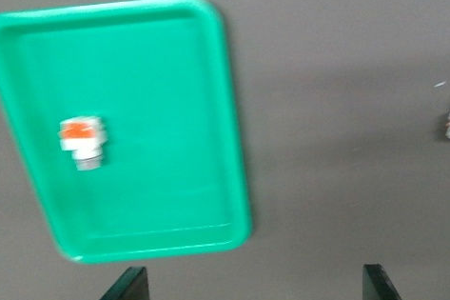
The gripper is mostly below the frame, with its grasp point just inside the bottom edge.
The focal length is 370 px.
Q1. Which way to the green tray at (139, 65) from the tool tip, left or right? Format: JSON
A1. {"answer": "left"}

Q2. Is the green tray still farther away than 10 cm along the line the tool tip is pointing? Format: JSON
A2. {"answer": true}

